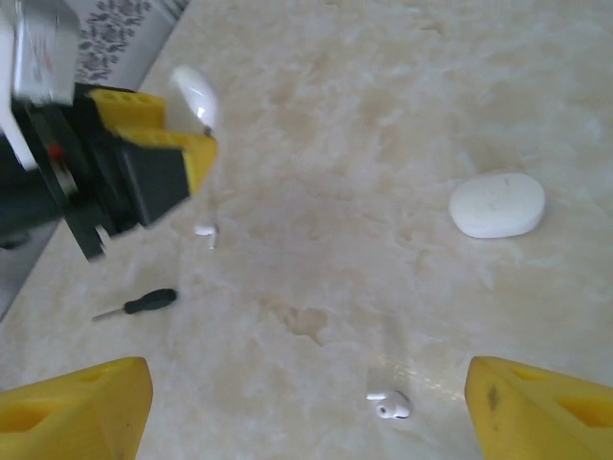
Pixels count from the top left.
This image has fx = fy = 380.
- 0.01m of clearance, enough for the tiny white stemmed earbud?
- No
- From the camera, how far is the tiny white stemmed earbud? A rough figure will do.
- 0.25m
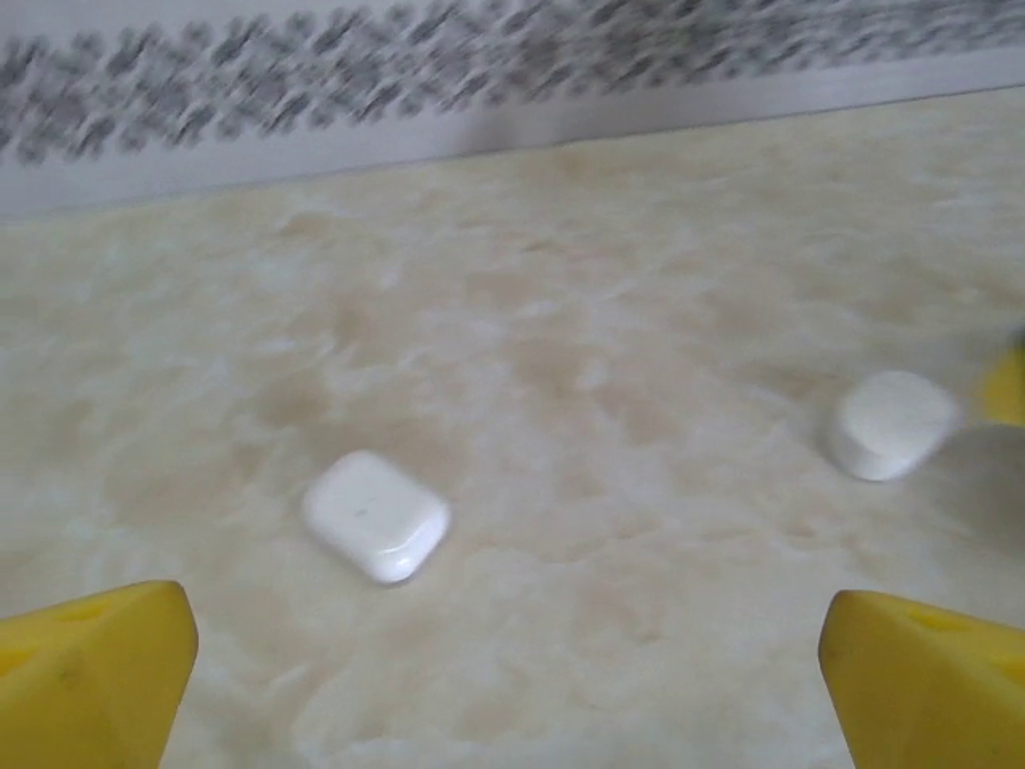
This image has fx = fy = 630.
- 0.02m of clearance, enough for the closed white charging case?
- No
- From the camera, how far is the closed white charging case? A rough figure will do.
- 0.26m
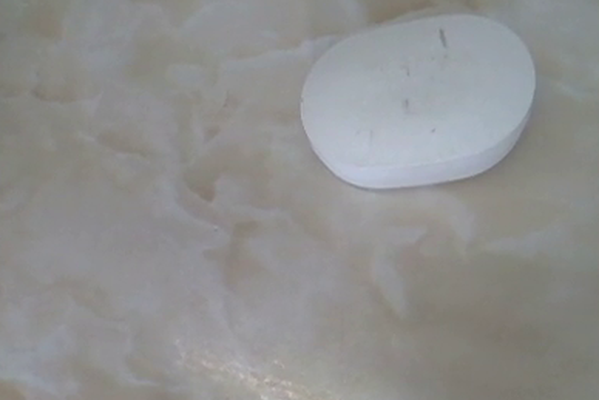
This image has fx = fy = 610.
- 0.03m of clearance, enough for the oval white case?
- No
- From the camera, how far is the oval white case? A rough figure will do.
- 0.15m
